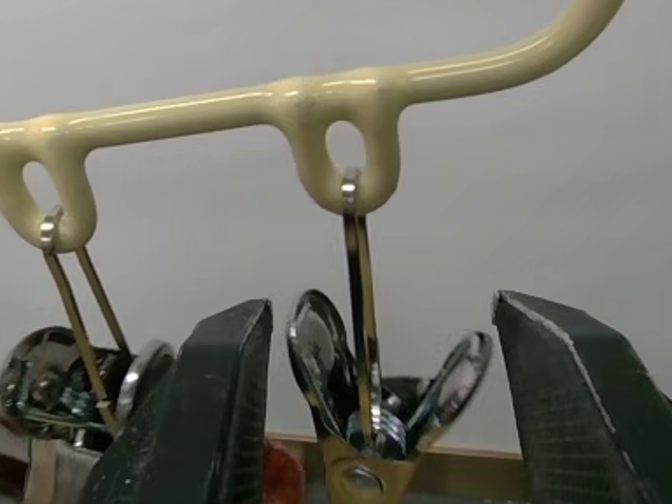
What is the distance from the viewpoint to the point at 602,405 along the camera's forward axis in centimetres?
7.0

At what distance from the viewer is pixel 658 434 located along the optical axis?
0.221ft

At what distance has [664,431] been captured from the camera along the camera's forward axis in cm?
6.8

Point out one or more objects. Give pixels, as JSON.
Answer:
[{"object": "end clip", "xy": [366, 476]}]

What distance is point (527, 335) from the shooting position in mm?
93

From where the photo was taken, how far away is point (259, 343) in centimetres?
9.3

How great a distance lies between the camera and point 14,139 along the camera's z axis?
14.0 centimetres

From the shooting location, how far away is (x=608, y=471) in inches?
2.65

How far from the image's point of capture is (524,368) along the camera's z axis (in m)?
0.10
